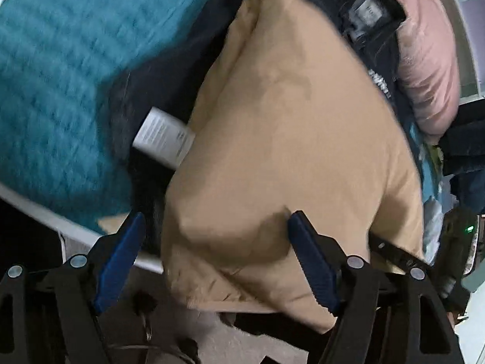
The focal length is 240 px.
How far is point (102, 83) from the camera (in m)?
0.135
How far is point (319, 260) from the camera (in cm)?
7.8
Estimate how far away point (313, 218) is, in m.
0.135
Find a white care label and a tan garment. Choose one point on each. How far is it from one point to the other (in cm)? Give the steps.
White care label: pixel (163, 137), depth ≈ 13.9 cm
Tan garment: pixel (293, 125), depth ≈ 13.0 cm
Difference across the image ≈ 7.5 cm
Depth difference = 13.9 - 13.0 = 0.9 cm
Total distance = √(difference across the image² + depth difference²) = √(7.5² + 0.9²) = 7.6 cm
